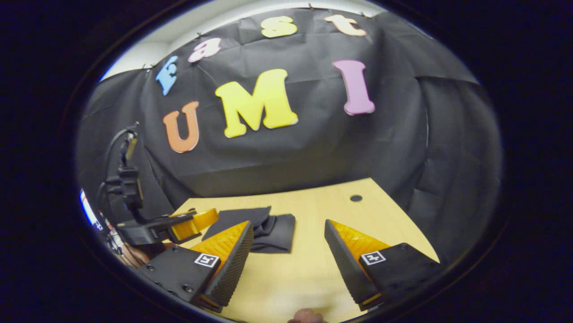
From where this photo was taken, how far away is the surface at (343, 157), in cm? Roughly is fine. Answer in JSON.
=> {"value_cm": 64}
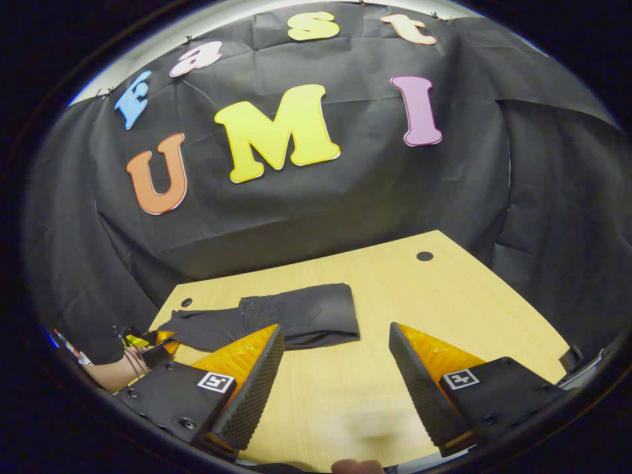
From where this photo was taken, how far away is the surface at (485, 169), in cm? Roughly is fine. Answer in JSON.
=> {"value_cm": 58}
